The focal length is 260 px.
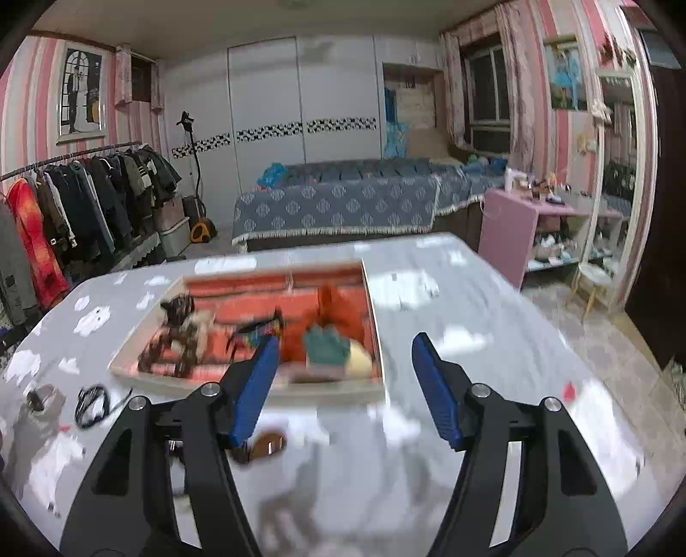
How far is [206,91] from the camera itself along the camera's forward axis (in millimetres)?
2556

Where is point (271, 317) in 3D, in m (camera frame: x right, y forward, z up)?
(-0.087, 0.314, -0.054)

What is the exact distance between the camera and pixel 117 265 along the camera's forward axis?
1.556 m

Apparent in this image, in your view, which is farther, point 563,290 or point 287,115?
point 287,115

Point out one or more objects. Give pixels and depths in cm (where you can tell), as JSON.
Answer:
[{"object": "dark bead bracelet", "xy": [172, 351]}, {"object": "pale fuzzy tie", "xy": [195, 324]}, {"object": "red-lined tray", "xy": [246, 308], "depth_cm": 37.4}, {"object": "dark clip", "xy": [257, 328]}]

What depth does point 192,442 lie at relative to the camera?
0.159 ft

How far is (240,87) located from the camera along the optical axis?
8.637 ft

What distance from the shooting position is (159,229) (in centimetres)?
239.3

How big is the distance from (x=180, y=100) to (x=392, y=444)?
4099 mm

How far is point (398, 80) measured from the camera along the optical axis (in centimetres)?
291.7

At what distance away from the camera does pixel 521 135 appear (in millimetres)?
1686

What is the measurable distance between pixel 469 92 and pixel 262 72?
2.708 m

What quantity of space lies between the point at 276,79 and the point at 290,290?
3.457 metres

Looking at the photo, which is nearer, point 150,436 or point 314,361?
point 150,436

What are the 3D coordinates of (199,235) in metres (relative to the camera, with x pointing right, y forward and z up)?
(-1.788, 2.944, 0.471)

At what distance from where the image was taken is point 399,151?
3253 millimetres

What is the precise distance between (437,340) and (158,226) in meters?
3.052

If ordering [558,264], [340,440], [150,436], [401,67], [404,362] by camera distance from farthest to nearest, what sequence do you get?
[401,67]
[558,264]
[404,362]
[340,440]
[150,436]
